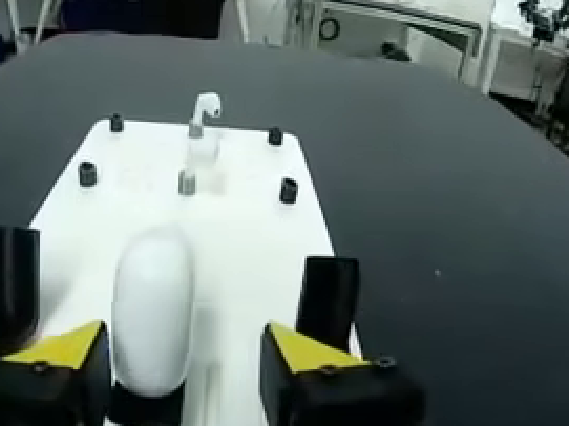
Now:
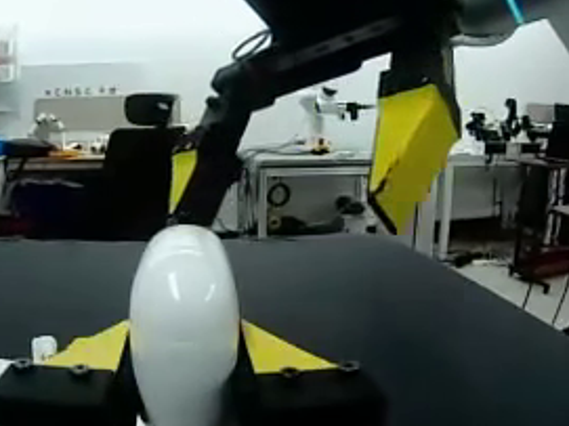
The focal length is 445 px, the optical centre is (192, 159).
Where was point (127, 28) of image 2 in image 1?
out of view
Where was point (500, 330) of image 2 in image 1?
[558, 170]
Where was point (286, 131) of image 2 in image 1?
out of view
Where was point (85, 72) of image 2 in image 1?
out of view
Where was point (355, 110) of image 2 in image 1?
out of view
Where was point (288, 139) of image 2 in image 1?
out of view
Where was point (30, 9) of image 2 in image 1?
out of view
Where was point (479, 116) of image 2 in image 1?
out of view
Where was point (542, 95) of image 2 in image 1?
out of view
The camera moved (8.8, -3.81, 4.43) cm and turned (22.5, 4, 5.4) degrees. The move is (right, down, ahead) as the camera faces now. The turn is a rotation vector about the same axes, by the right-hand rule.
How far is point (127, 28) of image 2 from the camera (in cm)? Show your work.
In image 1: out of view, so can't triangulate
Depth by eye ≈ 306.1 cm
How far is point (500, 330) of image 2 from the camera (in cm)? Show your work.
In image 1: (558, 170)
Lens distortion: too large to triangulate
Depth by eye ≈ 30.4 cm
